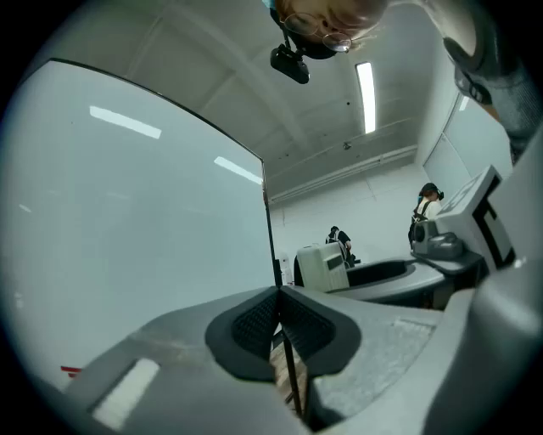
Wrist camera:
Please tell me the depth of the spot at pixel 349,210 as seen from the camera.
3.162 metres.

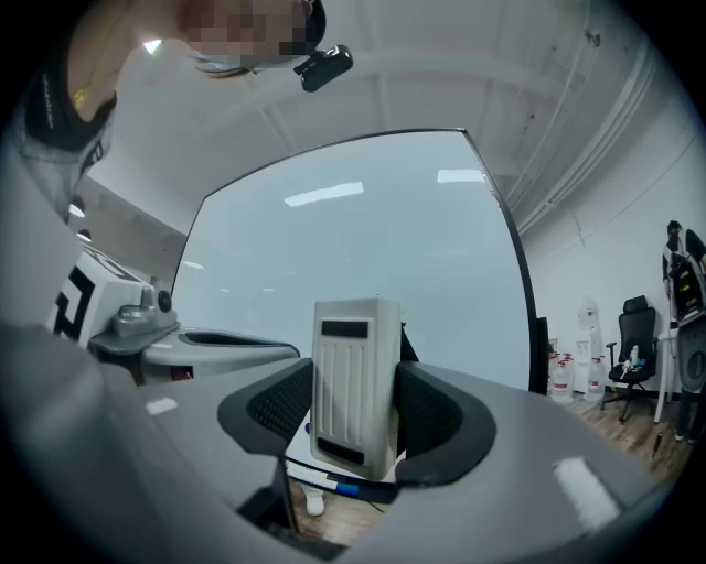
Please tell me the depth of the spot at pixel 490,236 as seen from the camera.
0.295 metres.

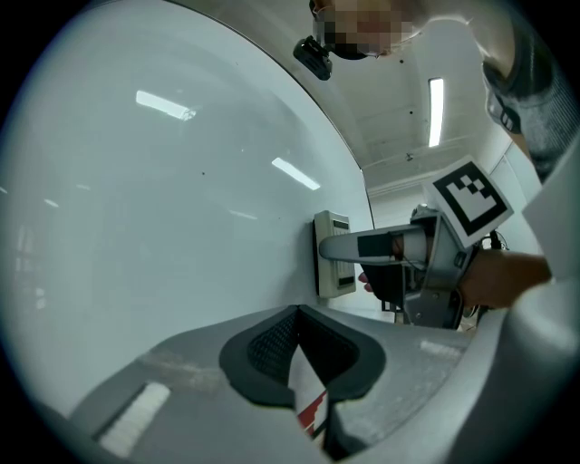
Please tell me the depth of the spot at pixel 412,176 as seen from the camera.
2.515 metres.

